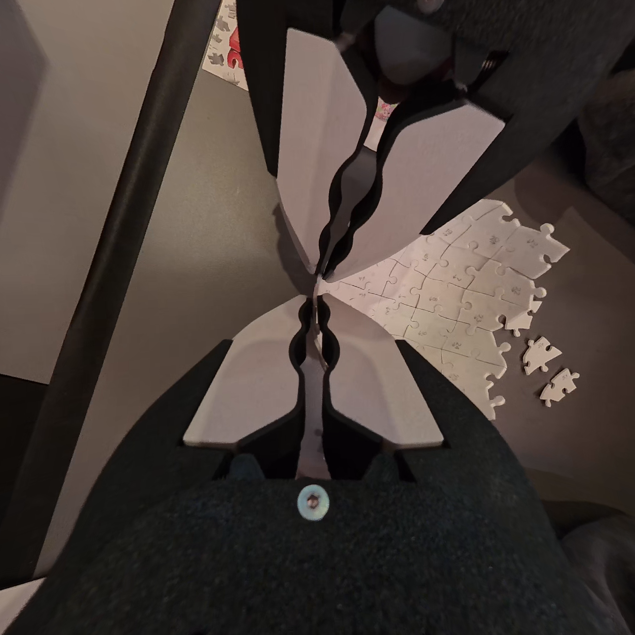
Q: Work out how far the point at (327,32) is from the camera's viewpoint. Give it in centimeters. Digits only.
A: 6.8
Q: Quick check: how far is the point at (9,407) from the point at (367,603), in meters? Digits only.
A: 0.233
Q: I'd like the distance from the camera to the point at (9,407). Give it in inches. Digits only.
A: 6.4
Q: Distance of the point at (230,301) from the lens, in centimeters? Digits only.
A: 18.6
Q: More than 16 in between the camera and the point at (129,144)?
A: No.
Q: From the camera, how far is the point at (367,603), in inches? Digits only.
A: 1.5
